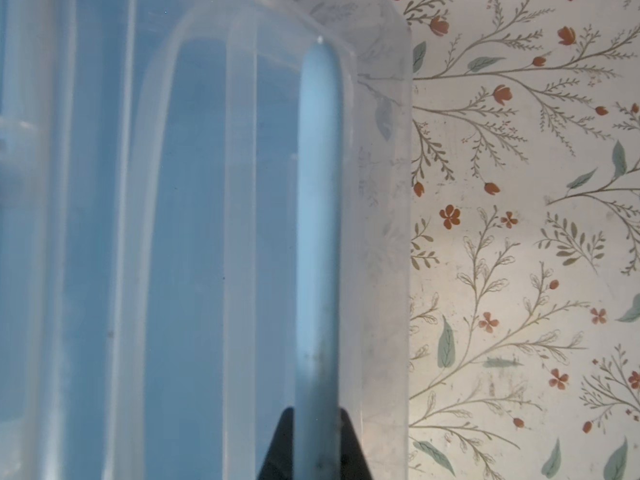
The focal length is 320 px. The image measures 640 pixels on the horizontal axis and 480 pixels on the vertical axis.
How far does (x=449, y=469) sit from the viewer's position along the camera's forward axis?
231 mm

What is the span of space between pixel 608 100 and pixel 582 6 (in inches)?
3.16

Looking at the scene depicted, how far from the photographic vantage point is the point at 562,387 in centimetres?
23.9

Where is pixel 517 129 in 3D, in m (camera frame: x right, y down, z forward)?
(0.159, -0.083, 0.262)

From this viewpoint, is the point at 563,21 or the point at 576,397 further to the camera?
the point at 563,21

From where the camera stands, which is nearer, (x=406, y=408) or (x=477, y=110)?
(x=406, y=408)

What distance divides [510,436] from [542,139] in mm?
214

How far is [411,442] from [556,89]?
0.285m

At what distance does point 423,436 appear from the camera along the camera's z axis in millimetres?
233

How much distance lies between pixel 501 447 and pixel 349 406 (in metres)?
0.128

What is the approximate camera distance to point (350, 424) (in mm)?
83

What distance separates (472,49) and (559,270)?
180 mm

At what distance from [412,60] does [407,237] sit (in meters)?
0.140

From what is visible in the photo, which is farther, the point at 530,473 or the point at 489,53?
the point at 489,53

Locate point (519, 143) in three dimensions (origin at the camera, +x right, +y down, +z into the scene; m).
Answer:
(0.160, -0.072, 0.261)

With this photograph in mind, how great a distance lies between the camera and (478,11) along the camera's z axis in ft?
0.900

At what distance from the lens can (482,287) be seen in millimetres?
247

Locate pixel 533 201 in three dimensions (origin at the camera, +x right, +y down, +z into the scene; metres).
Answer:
(0.168, -0.028, 0.255)

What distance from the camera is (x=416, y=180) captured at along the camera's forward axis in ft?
0.841

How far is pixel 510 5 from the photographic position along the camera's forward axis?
0.275 metres

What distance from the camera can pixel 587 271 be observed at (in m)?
0.249
